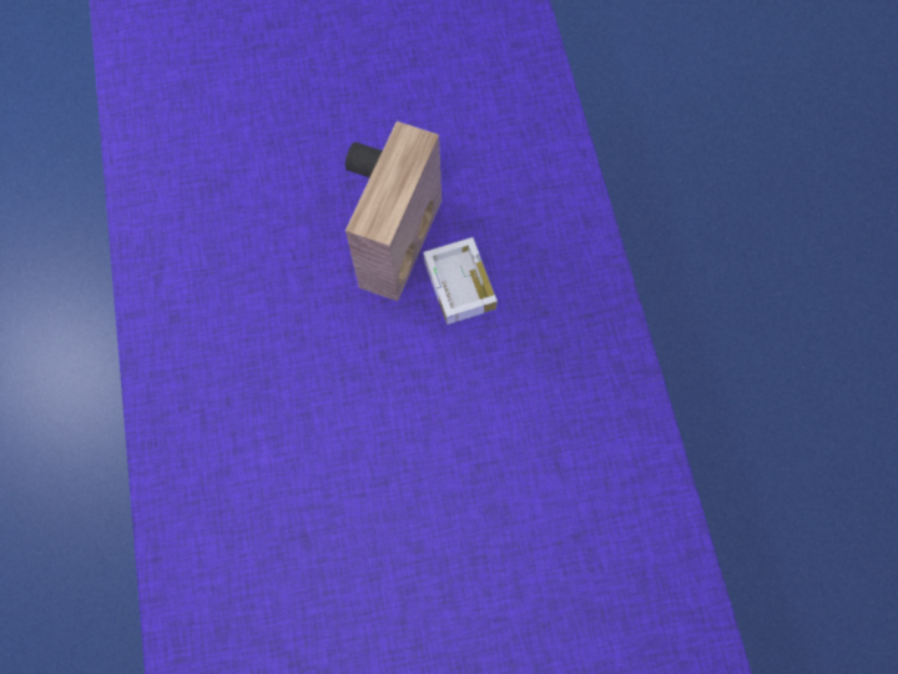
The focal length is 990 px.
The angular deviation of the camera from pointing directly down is 22 deg.
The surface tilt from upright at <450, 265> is 90 deg.
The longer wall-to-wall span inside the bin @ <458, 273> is 0.065 meters.
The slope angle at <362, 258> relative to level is 90 deg.
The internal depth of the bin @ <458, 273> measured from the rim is 0.014 meters.
